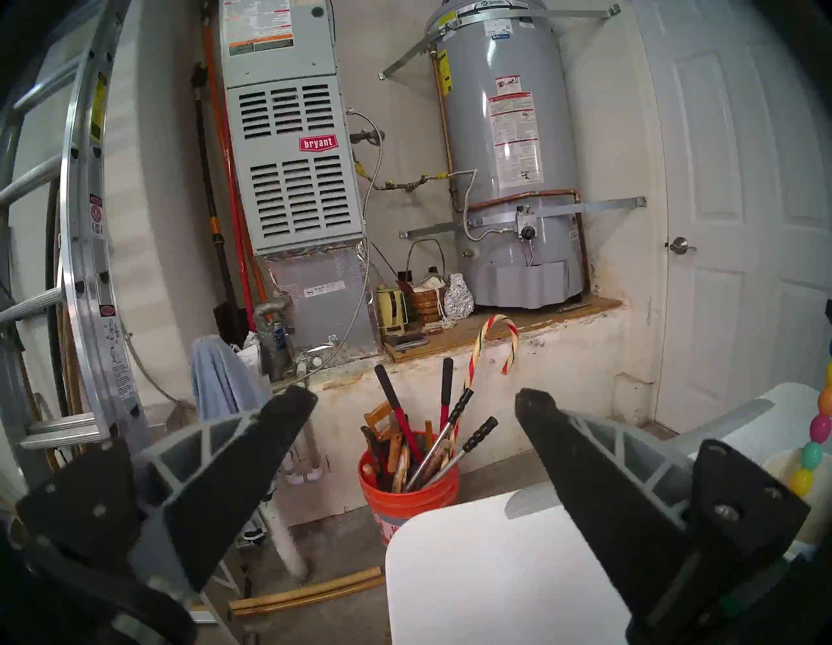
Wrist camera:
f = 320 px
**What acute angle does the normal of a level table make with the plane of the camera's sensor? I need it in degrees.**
roughly 18°

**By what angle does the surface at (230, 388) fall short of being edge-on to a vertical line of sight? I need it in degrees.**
roughly 17°

